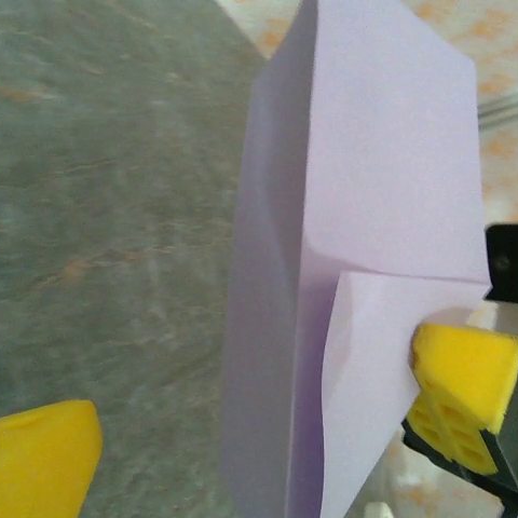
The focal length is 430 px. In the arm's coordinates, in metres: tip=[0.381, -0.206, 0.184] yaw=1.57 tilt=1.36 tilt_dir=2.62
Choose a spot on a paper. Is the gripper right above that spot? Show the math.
Paper: at (368, 194)
Spot straight below the gripper: left of the picture
Offset right in the picture ≈ 0.015 m
Offset up in the picture ≈ 0.071 m
Picture right, in the arm's axes = (cos(yaw), sin(yaw)) = (cos(1.57), sin(1.57)) = (0.001, 1.000)
Picture up, in the arm's axes = (-sin(yaw), cos(yaw)) = (-1.000, 0.001)
Move = offset right × picture right + offset up × picture up = 0.015 × (0.001, 1.000) + 0.071 × (-1.000, 0.001) = (-0.071, 0.015) m
New position = tip + move = (0.381, -0.206) + (-0.071, 0.015) = (0.310, -0.191) m
Length of the move = √((-0.071)² + 0.015²) = 0.073 m
Lined up (within 0.02 m)? 0.073 ≥ 0.02, so no
